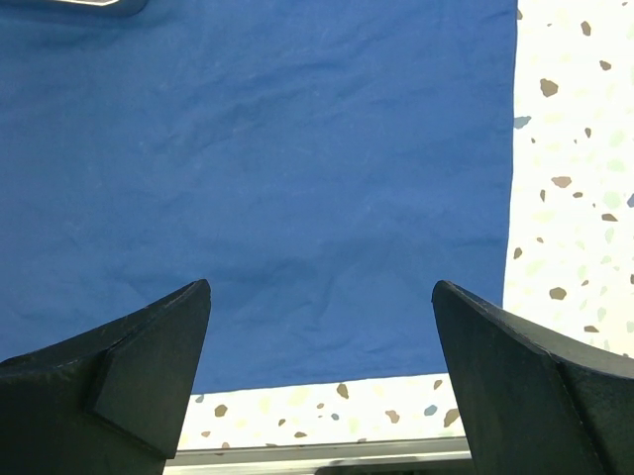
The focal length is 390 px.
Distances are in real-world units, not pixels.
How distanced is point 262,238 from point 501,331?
0.282 m

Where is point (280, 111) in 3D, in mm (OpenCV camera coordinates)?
(-38, -115, 336)

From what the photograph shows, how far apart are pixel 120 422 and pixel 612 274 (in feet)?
1.525

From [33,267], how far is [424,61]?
39.3 centimetres

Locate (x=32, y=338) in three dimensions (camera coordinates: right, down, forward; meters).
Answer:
(-0.273, 0.089, 0.359)

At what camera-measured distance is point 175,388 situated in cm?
11.5

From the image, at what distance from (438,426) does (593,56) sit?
1.298ft

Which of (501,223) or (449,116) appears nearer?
(449,116)

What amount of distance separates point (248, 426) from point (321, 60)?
362 millimetres

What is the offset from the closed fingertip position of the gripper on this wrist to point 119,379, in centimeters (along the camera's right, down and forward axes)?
(-4.3, 1.2, -6.5)

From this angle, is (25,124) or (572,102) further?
(572,102)

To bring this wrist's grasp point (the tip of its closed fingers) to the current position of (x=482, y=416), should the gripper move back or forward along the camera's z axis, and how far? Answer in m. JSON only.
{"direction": "back", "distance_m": 0.045}

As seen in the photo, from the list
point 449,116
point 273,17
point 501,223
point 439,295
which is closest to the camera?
point 439,295

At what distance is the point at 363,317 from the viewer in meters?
0.382

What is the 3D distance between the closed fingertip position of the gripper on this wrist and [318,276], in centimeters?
21.9

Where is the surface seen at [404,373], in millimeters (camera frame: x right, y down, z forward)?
(82, 133, 399)

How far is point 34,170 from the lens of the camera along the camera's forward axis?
1.085ft

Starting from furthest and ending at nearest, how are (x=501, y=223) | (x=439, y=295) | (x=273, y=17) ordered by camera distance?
(x=501, y=223), (x=273, y=17), (x=439, y=295)

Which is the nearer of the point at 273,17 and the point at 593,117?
the point at 273,17

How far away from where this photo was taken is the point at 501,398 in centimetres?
9.3

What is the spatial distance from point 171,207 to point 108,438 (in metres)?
0.290

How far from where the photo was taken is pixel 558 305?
40.2 cm

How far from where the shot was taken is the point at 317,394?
402mm

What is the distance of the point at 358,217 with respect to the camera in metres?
0.360

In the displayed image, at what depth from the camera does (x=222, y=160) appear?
0.341 meters

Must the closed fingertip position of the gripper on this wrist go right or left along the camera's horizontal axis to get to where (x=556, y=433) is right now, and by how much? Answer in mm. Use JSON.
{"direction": "right", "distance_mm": 44}

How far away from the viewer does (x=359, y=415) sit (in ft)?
1.348
